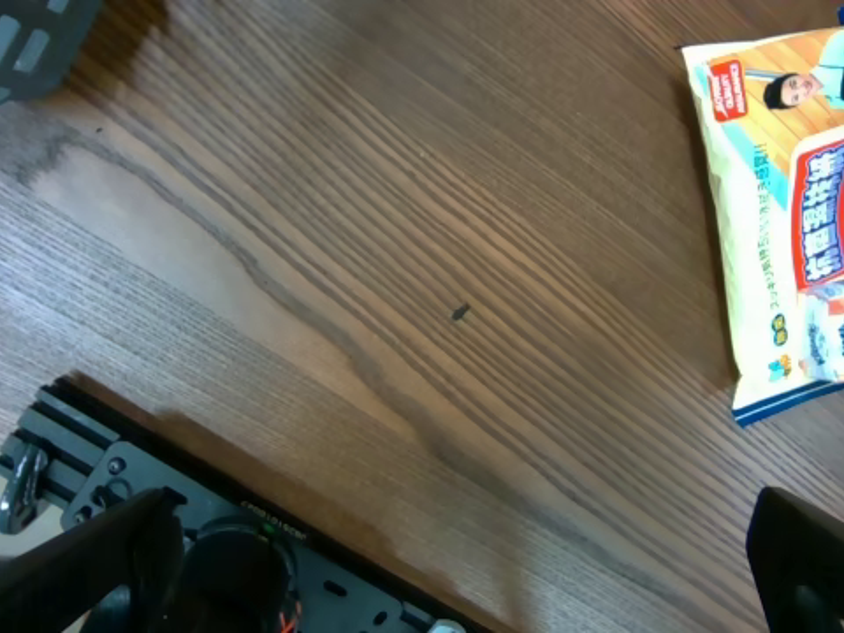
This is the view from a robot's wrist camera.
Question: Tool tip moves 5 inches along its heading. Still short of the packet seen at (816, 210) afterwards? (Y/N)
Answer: Y

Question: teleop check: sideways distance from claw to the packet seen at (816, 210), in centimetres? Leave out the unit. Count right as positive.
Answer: 19.9

